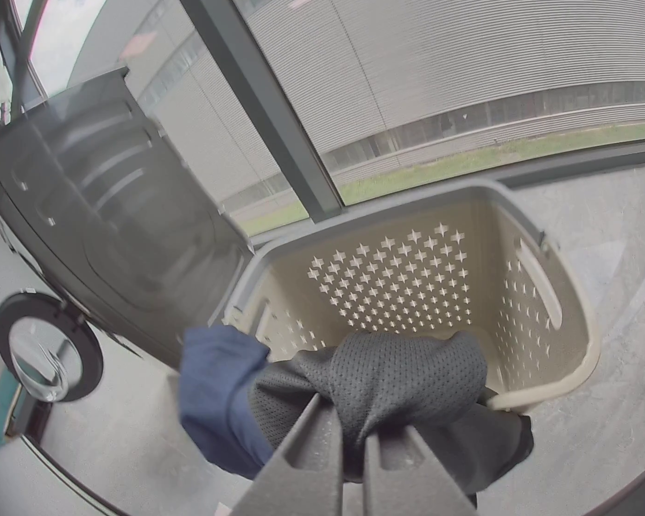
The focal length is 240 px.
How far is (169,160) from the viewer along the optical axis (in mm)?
506

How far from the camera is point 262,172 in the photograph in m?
0.982

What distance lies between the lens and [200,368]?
0.760ft

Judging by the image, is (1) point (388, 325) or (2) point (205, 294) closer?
(1) point (388, 325)

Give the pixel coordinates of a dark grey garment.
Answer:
(384, 386)

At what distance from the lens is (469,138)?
2.232 feet

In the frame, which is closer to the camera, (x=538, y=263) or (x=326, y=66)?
(x=538, y=263)

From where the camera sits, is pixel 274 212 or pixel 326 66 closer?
pixel 326 66

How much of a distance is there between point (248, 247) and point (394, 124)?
62.3cm

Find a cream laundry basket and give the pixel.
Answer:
(550, 330)

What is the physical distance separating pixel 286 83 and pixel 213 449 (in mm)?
931

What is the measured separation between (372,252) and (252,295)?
0.193 metres

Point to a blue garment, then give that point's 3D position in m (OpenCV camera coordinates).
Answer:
(212,395), at (-0.109, 0.133, 0.206)

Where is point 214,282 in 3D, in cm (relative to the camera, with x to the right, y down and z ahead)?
(-27.2, 6.2, 58.2)

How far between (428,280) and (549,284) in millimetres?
220

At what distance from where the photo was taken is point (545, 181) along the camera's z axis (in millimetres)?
608

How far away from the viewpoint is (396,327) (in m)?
0.498

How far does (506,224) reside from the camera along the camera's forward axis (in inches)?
9.06

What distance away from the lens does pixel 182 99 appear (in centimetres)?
79.4

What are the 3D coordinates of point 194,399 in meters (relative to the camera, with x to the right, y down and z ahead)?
(-0.129, 0.140, 0.205)
